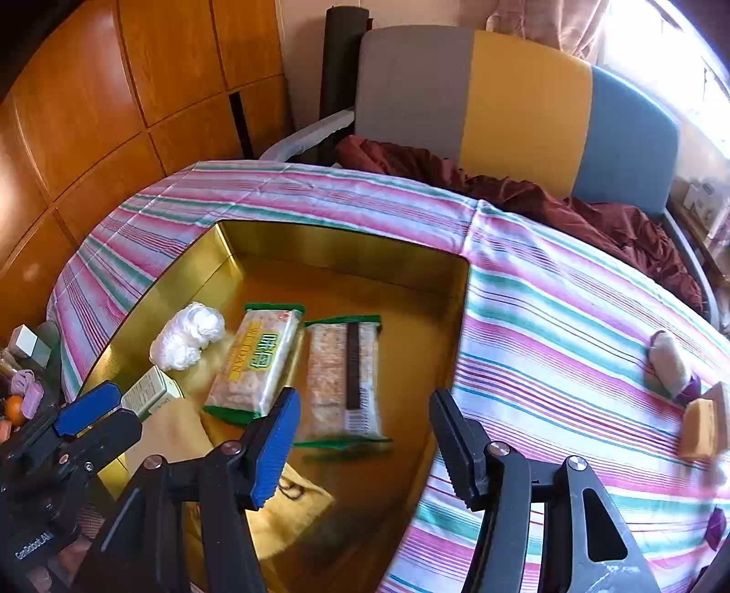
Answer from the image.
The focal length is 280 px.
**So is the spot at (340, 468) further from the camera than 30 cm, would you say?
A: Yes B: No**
B: No

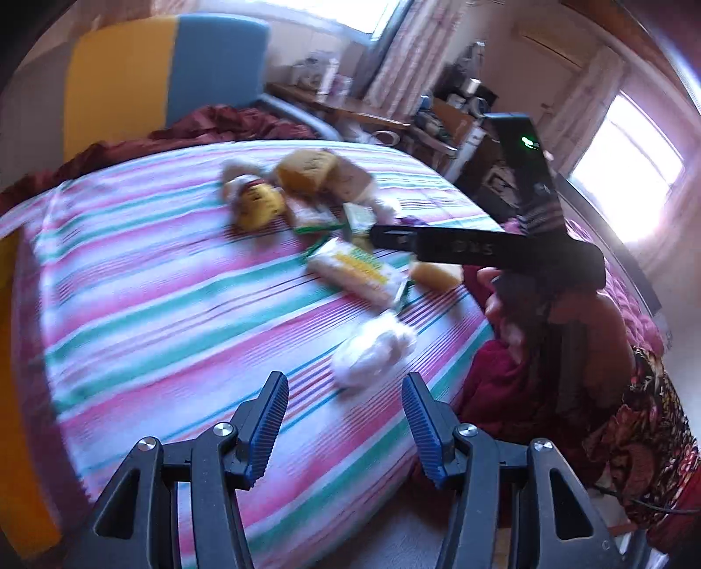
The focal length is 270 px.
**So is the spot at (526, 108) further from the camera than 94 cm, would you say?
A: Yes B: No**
A: Yes

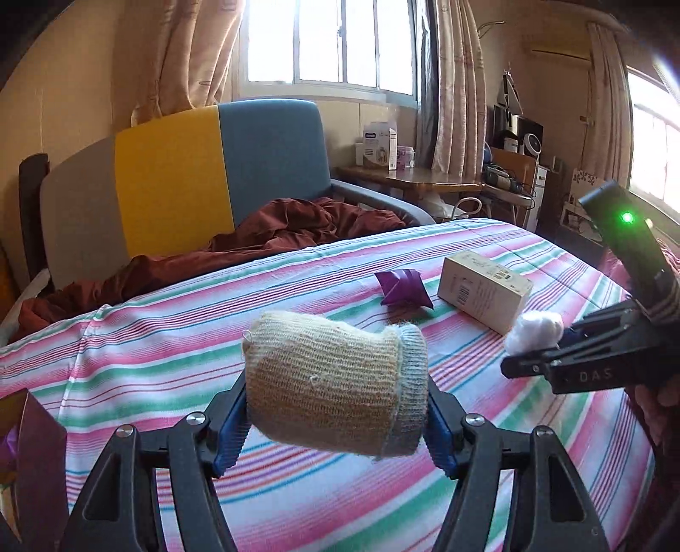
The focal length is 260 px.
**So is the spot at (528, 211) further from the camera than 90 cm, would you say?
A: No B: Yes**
B: Yes

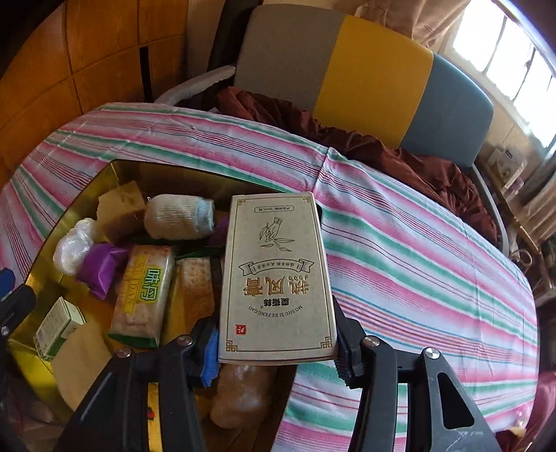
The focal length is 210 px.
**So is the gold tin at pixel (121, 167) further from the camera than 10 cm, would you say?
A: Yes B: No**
A: Yes

